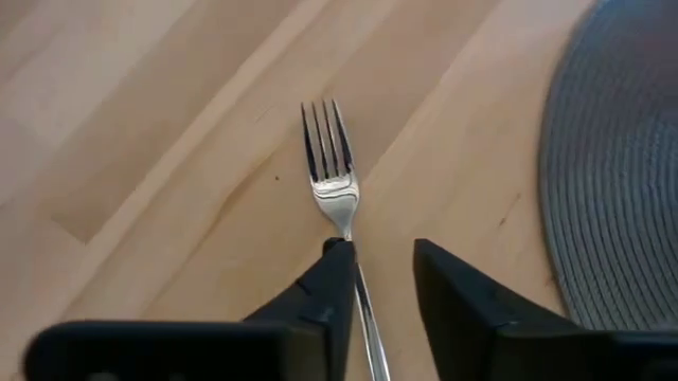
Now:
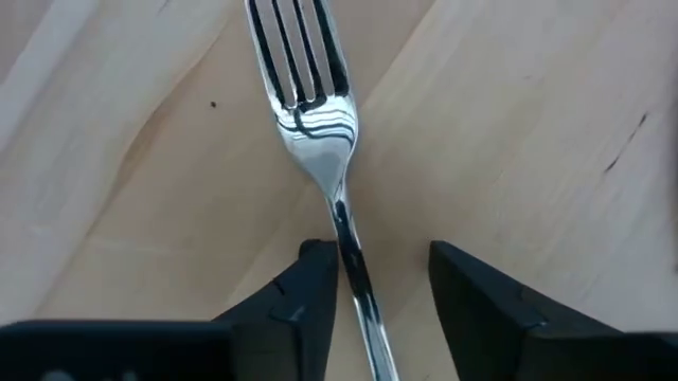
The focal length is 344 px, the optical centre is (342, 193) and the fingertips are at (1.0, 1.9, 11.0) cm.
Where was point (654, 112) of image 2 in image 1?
[523, 193]
